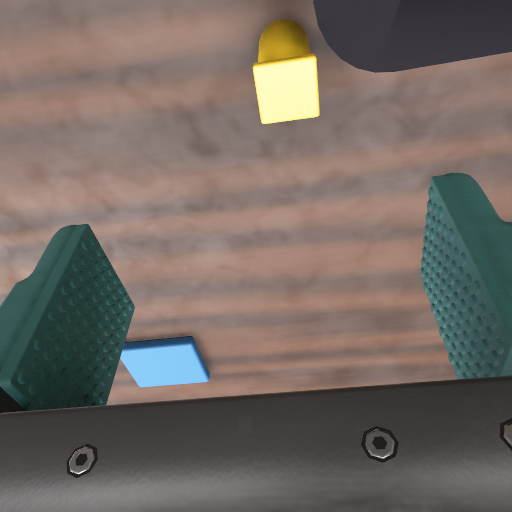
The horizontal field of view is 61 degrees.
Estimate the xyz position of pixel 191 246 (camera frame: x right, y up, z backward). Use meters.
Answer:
(-0.052, 0.008, -0.349)

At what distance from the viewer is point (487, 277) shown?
85 mm

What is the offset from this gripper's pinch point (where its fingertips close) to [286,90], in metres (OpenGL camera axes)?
(0.012, 0.073, -0.065)

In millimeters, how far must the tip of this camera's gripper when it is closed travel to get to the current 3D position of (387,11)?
130

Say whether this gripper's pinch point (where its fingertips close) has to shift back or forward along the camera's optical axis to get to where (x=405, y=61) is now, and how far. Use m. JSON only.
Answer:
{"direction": "forward", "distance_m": 0.070}

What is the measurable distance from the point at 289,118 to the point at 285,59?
1.04 inches

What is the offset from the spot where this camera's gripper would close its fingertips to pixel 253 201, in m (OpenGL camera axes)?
(-0.004, 0.038, -0.186)

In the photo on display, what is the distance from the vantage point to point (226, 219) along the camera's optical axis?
1.080 feet

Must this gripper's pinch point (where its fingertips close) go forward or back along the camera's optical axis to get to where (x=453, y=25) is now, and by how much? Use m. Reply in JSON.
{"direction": "forward", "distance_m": 0.059}

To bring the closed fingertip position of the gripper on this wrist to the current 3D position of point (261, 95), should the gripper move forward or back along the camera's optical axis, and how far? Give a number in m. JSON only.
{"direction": "forward", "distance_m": 0.067}

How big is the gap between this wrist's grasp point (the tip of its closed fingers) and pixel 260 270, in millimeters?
234

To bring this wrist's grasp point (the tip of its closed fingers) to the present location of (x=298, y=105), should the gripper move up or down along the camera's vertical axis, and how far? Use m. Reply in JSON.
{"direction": "up", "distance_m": 0.068}

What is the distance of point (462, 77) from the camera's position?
254 mm

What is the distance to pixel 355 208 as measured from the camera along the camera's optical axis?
32.0 cm

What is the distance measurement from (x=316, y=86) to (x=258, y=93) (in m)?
0.03

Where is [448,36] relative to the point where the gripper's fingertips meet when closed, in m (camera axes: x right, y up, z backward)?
(0.084, 0.096, -0.062)

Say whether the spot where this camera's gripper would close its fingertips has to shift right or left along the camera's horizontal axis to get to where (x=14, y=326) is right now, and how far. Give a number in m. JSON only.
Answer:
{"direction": "left", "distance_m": 0.056}

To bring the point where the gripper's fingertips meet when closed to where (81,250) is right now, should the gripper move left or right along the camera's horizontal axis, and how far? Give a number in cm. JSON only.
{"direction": "left", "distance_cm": 5.0}

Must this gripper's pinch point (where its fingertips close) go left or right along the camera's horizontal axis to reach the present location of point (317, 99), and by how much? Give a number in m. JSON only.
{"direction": "right", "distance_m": 0.027}

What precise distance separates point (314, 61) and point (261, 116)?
34mm
